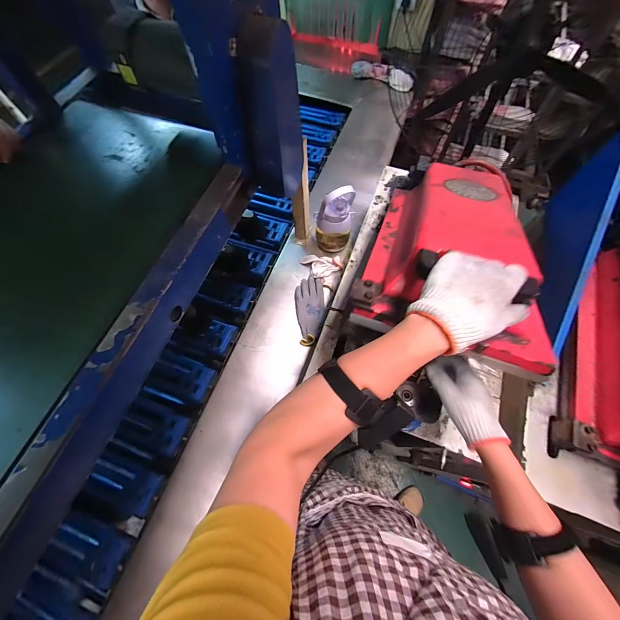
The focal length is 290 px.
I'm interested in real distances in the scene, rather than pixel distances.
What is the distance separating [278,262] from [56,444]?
703 millimetres

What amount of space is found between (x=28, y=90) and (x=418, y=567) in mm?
1016

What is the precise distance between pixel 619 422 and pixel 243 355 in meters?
0.791

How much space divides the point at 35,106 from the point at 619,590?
235.6 cm

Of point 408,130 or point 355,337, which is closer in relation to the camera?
point 355,337

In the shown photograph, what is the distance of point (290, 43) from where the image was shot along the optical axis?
43.3cm

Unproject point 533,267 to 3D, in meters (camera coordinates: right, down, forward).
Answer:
(0.315, -0.061, 0.403)

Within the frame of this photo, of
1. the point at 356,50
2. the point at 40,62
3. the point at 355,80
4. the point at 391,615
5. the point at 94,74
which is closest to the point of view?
the point at 391,615

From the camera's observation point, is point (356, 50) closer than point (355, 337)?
No

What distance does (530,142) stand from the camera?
78.01 inches

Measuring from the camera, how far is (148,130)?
0.582 m

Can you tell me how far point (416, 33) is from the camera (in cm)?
139.1

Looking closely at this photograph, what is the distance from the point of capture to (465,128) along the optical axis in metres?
1.644

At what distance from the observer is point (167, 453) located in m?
0.751

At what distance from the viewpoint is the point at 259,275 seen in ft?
3.106

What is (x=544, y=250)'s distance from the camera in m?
0.789

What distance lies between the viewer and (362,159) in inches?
44.42

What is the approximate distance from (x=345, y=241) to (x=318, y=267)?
150mm

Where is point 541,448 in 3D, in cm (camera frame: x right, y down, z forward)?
(45.1, 27.0, 55.7)

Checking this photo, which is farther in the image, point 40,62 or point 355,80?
point 355,80

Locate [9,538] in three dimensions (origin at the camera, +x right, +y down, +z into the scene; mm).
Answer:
(-328, 250, 313)

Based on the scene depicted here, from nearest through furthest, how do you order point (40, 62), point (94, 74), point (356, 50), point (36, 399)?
1. point (36, 399)
2. point (40, 62)
3. point (94, 74)
4. point (356, 50)

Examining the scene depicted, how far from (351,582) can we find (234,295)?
0.771m
